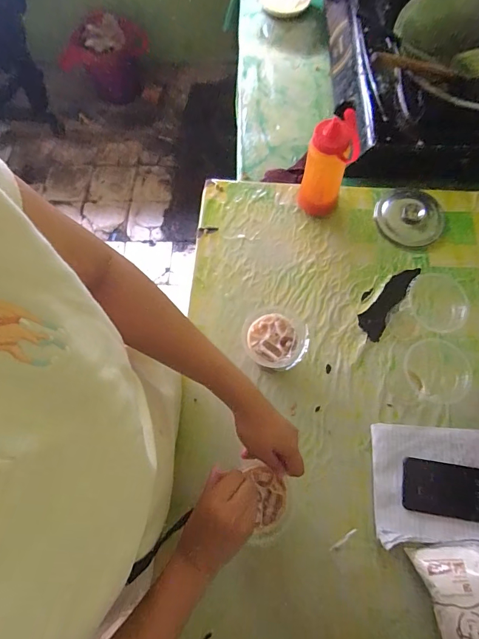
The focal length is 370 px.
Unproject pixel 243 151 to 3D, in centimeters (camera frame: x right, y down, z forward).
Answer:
(1.1, -39.9, 85.8)

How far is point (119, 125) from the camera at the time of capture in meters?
1.868

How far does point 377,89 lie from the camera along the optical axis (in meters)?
0.778

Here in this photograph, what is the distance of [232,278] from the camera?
67.9 cm

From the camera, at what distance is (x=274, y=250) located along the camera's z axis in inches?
27.59

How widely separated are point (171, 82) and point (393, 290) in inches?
64.90

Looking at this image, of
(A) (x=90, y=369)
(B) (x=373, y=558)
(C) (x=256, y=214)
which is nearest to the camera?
(A) (x=90, y=369)

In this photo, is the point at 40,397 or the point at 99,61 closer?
the point at 40,397

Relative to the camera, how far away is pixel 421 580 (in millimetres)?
519

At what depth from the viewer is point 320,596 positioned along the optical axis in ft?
1.695

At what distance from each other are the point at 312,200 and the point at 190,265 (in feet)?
3.211

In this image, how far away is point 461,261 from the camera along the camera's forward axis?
2.223 feet

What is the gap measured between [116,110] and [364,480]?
2017 millimetres

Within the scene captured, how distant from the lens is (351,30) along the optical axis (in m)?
0.888

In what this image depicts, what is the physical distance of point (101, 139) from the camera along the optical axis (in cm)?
182.7

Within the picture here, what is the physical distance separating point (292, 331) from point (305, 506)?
0.887 ft

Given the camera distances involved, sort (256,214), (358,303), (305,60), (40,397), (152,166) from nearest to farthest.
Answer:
(40,397)
(358,303)
(256,214)
(305,60)
(152,166)

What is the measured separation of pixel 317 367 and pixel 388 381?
0.397 feet

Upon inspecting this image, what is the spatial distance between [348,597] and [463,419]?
319 mm

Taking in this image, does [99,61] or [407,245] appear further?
[99,61]

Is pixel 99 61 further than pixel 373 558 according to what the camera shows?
Yes

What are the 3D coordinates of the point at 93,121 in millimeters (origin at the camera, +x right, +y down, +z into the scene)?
(-729, -994, 1849)

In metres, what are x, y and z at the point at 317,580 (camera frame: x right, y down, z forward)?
(0.112, 0.371, 0.524)
